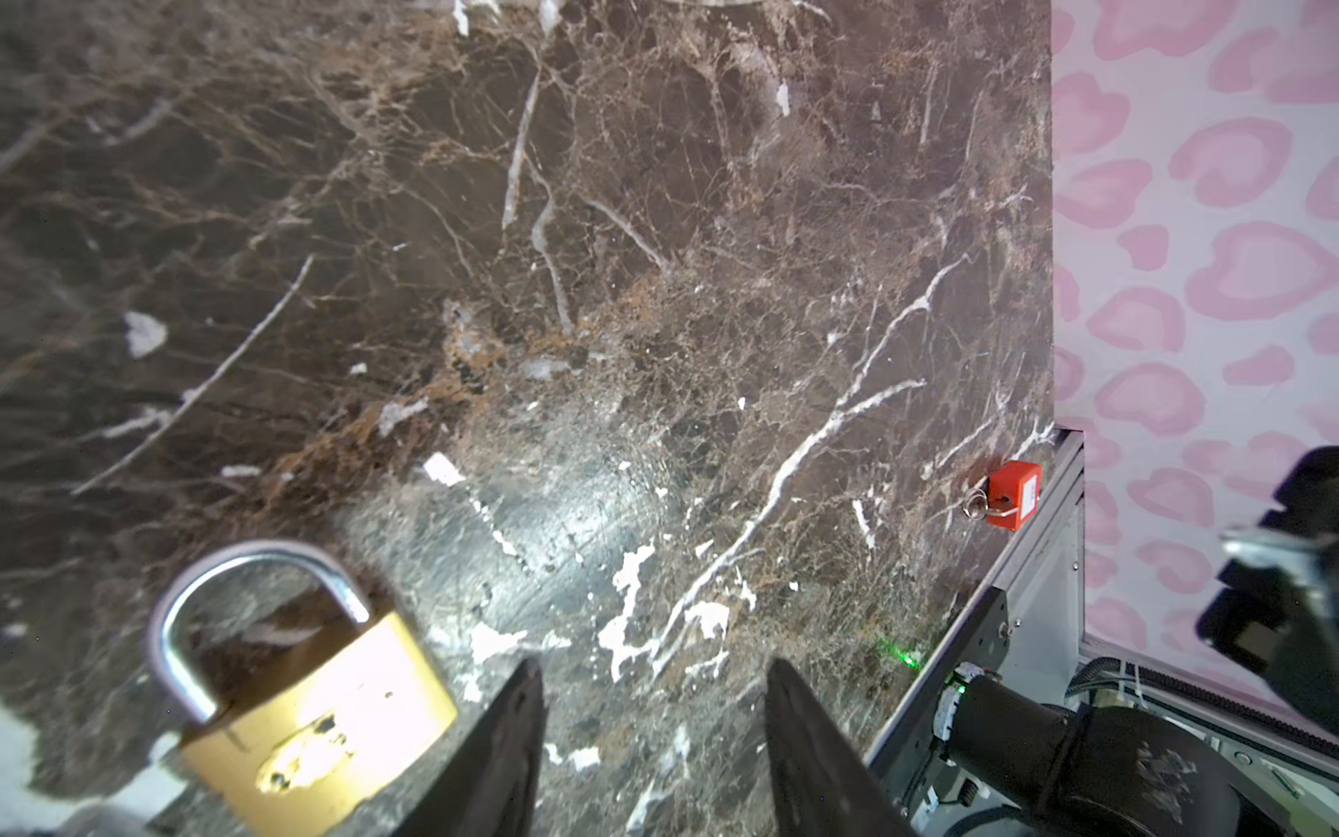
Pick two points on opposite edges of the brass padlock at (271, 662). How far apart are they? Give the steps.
Physical span ≈ 7.1 cm
Edge pixels: (193, 564), (375, 792)
Span in the image = sqrt((375 - 193)^2 + (792 - 564)^2) = 292 px
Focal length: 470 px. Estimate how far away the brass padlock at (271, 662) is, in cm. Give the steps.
Distance = focal length * physical span / span in the image = 470 * 7.1 / 292 = 11.4 cm
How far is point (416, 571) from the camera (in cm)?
13.8
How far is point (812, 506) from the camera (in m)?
0.24
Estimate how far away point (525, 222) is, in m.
0.14
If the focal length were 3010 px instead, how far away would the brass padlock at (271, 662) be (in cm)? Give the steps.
Distance = focal length * physical span / span in the image = 3010 * 7.1 / 292 = 73.2 cm
